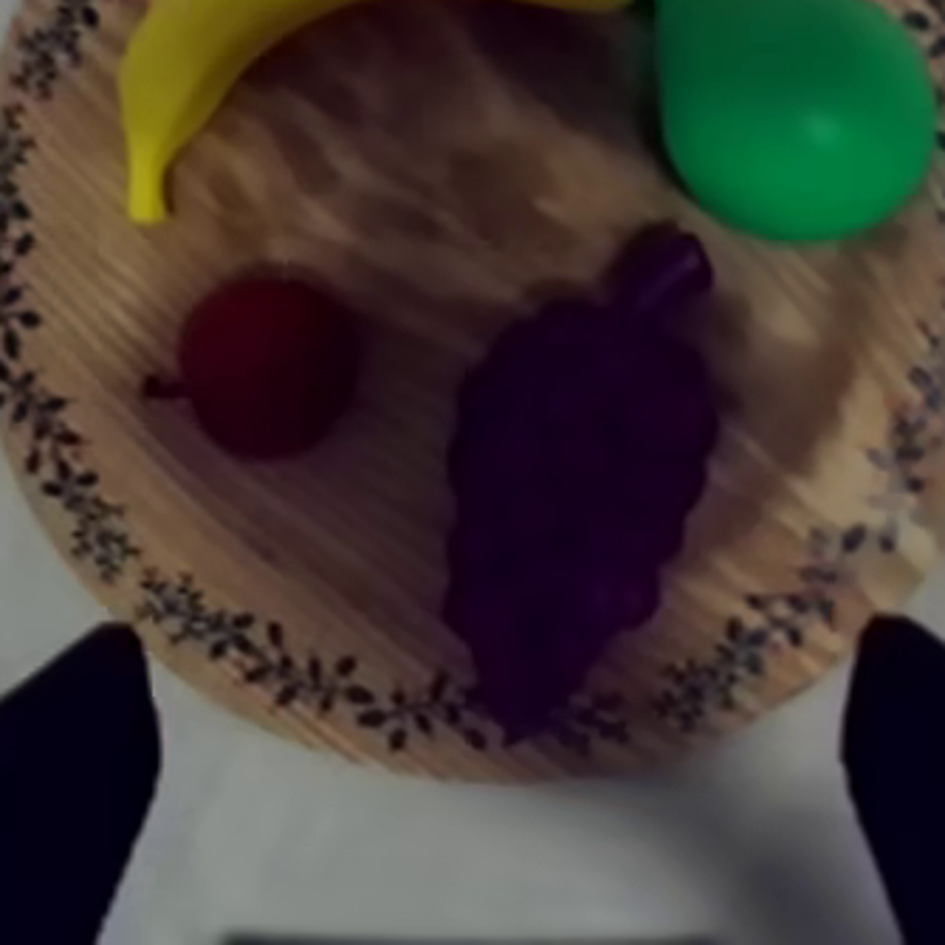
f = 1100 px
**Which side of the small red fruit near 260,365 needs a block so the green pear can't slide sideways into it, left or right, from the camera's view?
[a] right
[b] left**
a

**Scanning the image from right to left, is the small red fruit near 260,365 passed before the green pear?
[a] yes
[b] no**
b

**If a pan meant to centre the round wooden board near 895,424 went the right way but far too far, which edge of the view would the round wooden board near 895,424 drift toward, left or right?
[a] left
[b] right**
a

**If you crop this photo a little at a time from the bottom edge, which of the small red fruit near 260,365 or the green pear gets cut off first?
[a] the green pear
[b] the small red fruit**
b

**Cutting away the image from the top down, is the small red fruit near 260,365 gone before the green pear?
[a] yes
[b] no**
b

